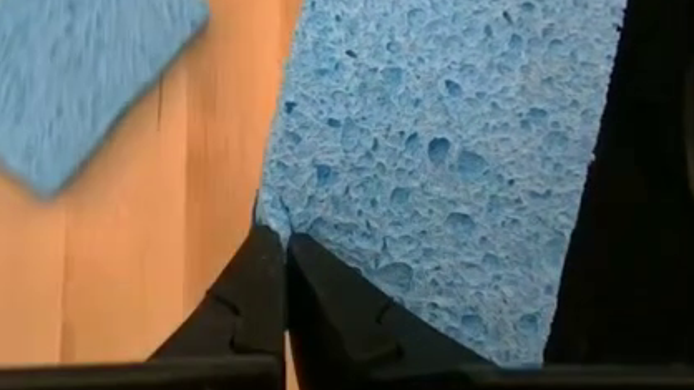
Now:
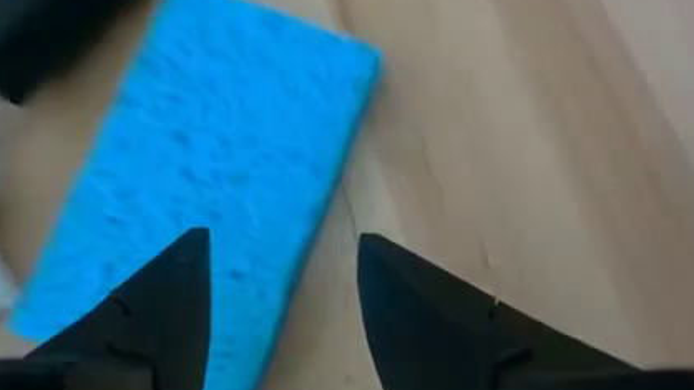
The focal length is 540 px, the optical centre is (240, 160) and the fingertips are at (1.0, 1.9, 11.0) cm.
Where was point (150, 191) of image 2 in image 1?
[39, 31]
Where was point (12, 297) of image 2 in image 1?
out of view
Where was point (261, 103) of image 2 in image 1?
[131, 7]
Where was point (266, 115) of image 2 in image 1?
[132, 15]
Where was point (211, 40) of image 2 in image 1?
out of view
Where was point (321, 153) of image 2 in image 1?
[157, 53]
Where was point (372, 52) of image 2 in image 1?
[206, 8]
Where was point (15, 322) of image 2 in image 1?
out of view
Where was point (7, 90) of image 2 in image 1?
out of view
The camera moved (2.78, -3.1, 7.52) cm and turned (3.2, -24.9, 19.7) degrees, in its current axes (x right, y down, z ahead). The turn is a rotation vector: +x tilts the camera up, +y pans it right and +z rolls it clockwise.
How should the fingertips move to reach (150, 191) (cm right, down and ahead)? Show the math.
Same point in image 1: (39, 31)
Lens distortion: small
Without the rotation = (39, 31) rotated by (-3.2, 24.9, -19.7) degrees = (255, 101)
Parallax in x = 255 - 150 = 105 px
Pixels from centre = 255 - 240 = 15 px
Depth = (focal length * move right - pixels from centre * move ahead) / parallax = (540 * 2.78 - 15 * 7.52) / 105 = (1501.2 - 112.8) / 105 = 1388.4 / 105 = 13.2 cm
Right of the camera = (x - centre x) * depth / focal length = (150 - 240) * 13.2 / 540 = -2.2 cm
Down from the camera = (y - centre y) * depth / focal length = (191 - 160) * 13.2 / 540 = 0.8 cm
From the fingertips = (right, down, depth) - fingertips = (-2.2, 0.8, 13.2) - (1.0, 1.9, 11.0) = (-3.2, -1.1, 2.2) cm
Between the fingers? no
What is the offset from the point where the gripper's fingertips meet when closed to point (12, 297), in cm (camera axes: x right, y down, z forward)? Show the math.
Same point in image 1: out of view, so can't triangulate
Depth ≈ 13.8 cm
Right of the camera = (x - centre x) * depth / focal length = (12 - 240) * 13.8 / 540 = -5.8 cm
Down from the camera = (y - centre y) * depth / focal length = (297 - 160) * 13.8 / 540 = 3.5 cm
From the fingertips = (right, down, depth) - fingertips = (-5.8, 3.5, 13.8) - (1.0, 1.9, 11.0) = (-6.8, 1.6, 2.8) cm
Between the fingers? no
